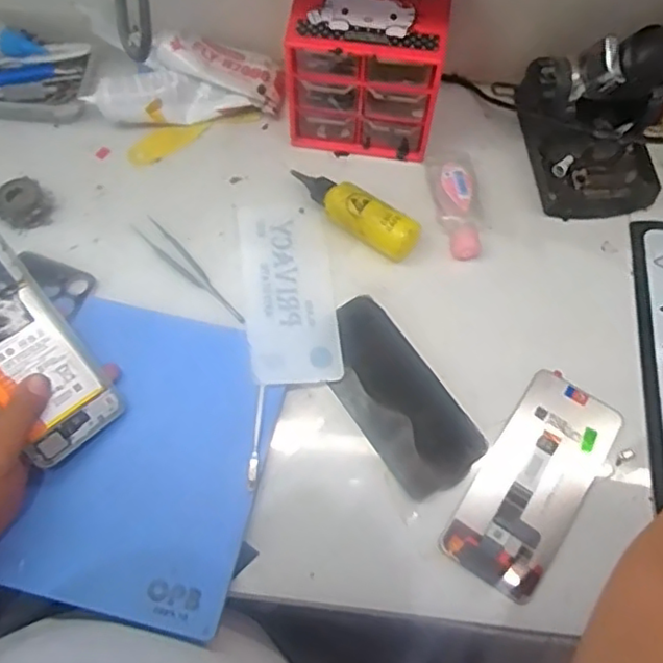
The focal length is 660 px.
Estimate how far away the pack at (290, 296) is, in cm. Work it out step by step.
Opposite edges: (275, 206), (299, 384)
True span parallel to the image plane: about 14.8 cm
Span in the image = sqrt((299 - 275)^2 + (384 - 206)^2) = 180 px
Depth = focal length * true span / span in the image = 660 * 14.8 / 180 = 54.3 cm
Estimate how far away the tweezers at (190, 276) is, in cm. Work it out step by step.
Opposite edges: (134, 228), (244, 324)
True span parallel to the image plane: about 12.3 cm
Span in the image = sqrt((244 - 134)^2 + (324 - 228)^2) = 146 px
Depth = focal length * true span / span in the image = 660 * 12.3 / 146 = 55.6 cm
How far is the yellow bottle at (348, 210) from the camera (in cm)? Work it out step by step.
Opposite edges: (292, 169), (414, 248)
True span parallel to the image plane: about 12.2 cm
Span in the image = sqrt((414 - 292)^2 + (248 - 169)^2) = 145 px
Depth = focal length * true span / span in the image = 660 * 12.2 / 145 = 55.5 cm
